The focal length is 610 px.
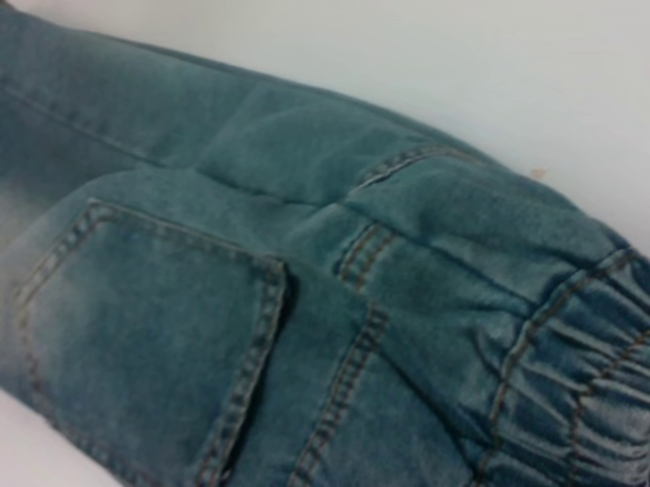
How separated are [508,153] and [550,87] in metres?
0.04

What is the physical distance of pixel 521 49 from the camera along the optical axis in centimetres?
27.8

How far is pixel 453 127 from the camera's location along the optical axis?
274mm

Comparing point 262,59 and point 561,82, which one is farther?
point 262,59

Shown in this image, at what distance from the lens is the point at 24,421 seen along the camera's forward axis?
0.29 m

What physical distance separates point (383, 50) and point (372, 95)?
27 mm

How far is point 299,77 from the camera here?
0.32m

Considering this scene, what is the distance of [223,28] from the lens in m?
0.36

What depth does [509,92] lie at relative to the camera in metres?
0.27

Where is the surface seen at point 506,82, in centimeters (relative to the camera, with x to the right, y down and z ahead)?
(7.7, -7.2, 27.4)

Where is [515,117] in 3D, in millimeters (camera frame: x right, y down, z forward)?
(79, -55, 265)

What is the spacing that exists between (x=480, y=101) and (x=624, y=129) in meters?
0.06

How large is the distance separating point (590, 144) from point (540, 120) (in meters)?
0.02

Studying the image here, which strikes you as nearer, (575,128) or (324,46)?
(575,128)

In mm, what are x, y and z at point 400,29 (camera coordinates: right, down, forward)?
(34, -107, 308)

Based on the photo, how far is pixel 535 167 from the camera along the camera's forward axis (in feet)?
0.83

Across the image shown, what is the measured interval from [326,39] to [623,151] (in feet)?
0.52

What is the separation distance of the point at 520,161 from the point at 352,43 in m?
0.11

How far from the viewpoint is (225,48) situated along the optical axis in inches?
13.76

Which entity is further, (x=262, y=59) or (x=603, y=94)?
(x=262, y=59)

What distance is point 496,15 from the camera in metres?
0.29
